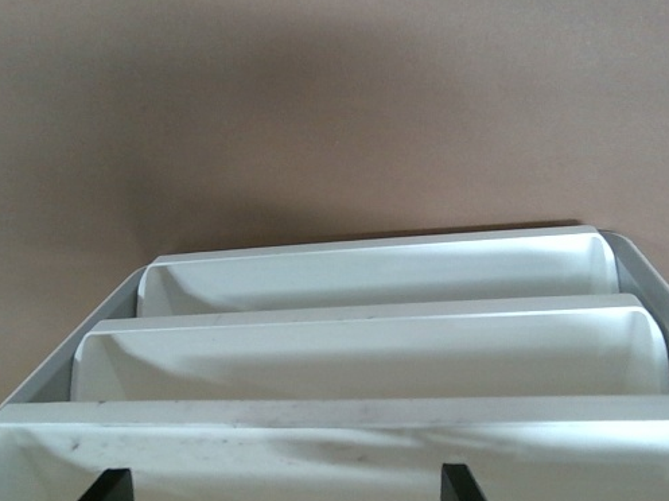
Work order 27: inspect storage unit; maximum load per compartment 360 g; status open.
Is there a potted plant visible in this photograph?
No, there is not.
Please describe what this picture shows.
The picture shows a tiered set of white, open, bin-like compartments with grey side panels, set against a plain brown surface, with two dark gripper tips at the bottom edge.
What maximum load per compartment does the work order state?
360 g
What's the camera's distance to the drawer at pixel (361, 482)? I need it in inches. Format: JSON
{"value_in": 6.7}
